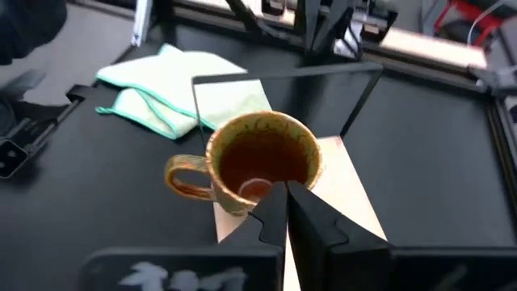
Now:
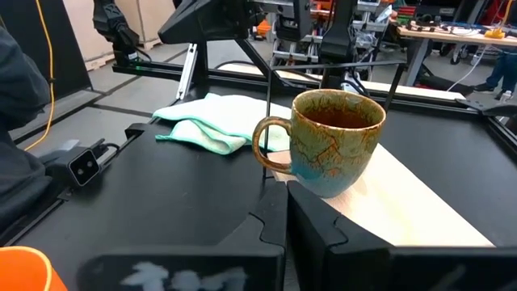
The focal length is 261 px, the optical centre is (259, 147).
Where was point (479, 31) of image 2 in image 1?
out of view
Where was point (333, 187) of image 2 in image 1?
hidden
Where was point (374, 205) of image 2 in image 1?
hidden
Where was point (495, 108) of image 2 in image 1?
[510, 89]
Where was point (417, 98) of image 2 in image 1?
[423, 61]
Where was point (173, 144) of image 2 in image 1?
[117, 118]
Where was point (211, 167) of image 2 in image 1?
[153, 157]
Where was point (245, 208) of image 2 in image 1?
[180, 215]
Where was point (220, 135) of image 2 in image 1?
[170, 112]
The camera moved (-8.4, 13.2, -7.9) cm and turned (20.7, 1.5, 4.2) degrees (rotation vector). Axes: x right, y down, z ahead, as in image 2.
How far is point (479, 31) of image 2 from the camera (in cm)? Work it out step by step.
Same point in image 1: out of view, so can't triangulate
Estimated depth ≈ 218.6 cm
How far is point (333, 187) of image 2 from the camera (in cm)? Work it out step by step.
Same point in image 1: hidden, so can't triangulate
Estimated depth ≈ 30.5 cm
